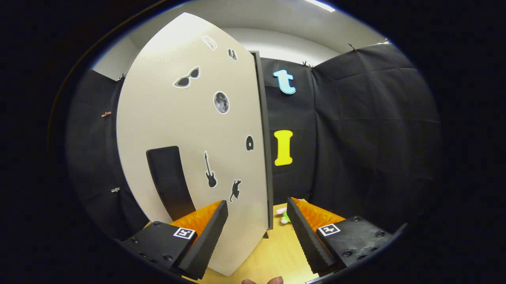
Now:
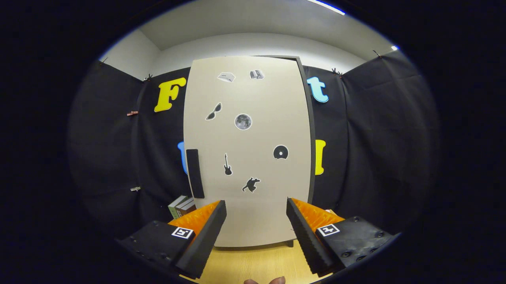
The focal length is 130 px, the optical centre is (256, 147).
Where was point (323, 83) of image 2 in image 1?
[291, 75]
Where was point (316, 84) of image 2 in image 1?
[284, 77]
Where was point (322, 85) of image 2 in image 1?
[290, 77]
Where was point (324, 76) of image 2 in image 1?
[293, 69]
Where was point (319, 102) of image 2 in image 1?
[285, 93]
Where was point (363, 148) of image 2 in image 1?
[332, 137]
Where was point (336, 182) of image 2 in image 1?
[306, 171]
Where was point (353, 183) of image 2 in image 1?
[324, 172]
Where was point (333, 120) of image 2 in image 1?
[300, 111]
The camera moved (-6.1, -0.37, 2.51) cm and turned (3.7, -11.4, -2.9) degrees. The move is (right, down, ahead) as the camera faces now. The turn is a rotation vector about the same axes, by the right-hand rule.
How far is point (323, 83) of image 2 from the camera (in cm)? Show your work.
Match in image 1: (291, 75)
Lens distortion: too large to triangulate
Depth by eye ≈ 101.3 cm
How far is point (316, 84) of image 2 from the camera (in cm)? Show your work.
Match in image 1: (284, 77)
Lens distortion: too large to triangulate
Depth by eye ≈ 99.7 cm
